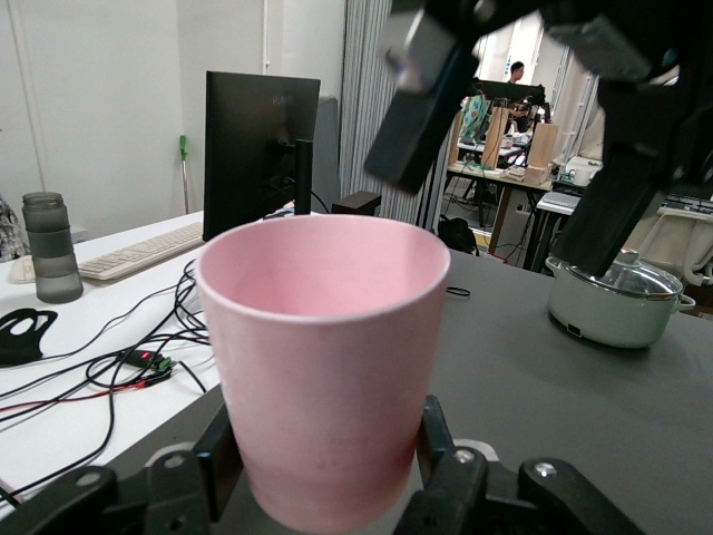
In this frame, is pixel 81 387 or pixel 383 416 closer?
pixel 383 416

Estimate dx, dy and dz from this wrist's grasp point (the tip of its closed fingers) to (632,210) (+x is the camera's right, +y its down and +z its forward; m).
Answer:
(0.134, -0.090, 0.030)

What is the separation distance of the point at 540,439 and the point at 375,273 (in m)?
0.624

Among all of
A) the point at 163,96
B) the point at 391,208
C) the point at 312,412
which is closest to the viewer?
the point at 312,412

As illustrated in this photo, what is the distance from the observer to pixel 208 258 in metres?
0.113

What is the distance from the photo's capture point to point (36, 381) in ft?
2.150

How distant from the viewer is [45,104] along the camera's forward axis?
1.880 meters

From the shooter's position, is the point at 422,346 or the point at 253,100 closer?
the point at 422,346

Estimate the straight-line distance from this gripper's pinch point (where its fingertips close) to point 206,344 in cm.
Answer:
68.2

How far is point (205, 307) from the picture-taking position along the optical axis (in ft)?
0.322

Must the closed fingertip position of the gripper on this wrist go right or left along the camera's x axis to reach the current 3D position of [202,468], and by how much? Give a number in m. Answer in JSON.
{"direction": "left", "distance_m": 0.034}

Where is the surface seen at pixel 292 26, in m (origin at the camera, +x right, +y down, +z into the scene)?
(-0.331, -1.203, 2.097)

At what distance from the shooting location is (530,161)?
253.2cm

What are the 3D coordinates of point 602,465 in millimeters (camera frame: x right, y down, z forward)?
(348, 278, 616)

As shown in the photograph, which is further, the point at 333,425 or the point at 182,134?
the point at 182,134

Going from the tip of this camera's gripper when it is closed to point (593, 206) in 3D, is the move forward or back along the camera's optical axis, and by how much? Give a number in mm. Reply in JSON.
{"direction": "forward", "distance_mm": 47}

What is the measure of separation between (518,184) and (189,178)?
6.448ft

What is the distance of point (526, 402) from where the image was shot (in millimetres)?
724

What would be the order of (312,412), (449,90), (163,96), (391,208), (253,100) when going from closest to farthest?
(312,412)
(449,90)
(253,100)
(391,208)
(163,96)

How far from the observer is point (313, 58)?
229.5 cm

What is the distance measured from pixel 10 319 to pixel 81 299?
0.120 metres

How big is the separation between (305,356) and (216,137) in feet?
2.564

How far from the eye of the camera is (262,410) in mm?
100

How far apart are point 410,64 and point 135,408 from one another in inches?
25.68

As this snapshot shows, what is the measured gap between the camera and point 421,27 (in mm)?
140

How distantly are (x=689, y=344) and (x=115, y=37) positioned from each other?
2566 millimetres

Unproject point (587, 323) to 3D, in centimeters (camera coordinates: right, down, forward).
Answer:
(48.5, 11.0, 91.6)
